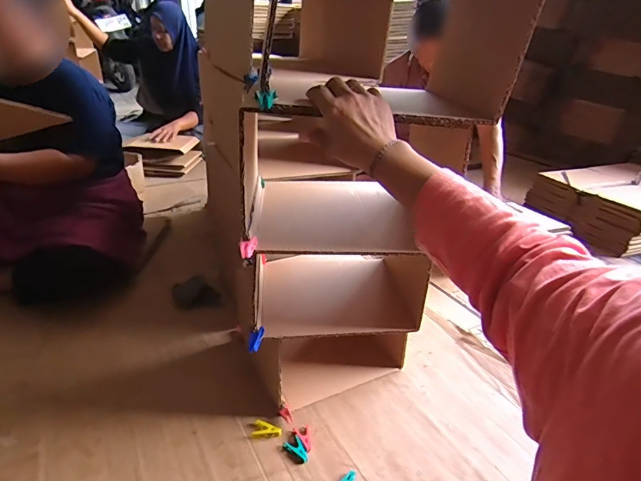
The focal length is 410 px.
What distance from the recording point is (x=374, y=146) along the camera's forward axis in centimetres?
46.0

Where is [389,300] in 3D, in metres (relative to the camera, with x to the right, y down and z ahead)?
(0.143, 0.124, 0.864)

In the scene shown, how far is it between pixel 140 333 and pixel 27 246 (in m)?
0.35

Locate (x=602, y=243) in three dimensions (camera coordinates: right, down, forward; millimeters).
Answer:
(926, 11, 1362)

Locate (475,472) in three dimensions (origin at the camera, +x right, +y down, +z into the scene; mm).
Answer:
(266, 399, 711)

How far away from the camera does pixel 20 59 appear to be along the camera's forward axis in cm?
104.6

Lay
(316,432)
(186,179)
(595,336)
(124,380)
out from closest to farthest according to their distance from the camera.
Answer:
(595,336) → (316,432) → (124,380) → (186,179)

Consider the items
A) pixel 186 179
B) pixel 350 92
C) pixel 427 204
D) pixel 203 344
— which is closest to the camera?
pixel 427 204

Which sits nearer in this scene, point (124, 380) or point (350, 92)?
point (350, 92)

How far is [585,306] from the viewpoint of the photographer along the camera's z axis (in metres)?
0.26

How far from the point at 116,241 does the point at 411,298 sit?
2.599 ft

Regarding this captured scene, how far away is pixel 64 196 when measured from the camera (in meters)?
1.10

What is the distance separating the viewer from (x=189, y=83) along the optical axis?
2121mm

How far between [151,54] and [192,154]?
0.55 metres

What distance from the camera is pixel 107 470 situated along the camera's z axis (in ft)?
2.29

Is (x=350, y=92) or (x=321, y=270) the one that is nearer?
(x=350, y=92)

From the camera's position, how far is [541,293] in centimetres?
31.2

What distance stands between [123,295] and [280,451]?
2.036ft

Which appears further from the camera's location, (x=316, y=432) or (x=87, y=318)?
(x=87, y=318)

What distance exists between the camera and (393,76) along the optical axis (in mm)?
1566

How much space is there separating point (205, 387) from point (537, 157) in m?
2.11

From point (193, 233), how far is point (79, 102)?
0.58 metres

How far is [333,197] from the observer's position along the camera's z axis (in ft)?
2.62
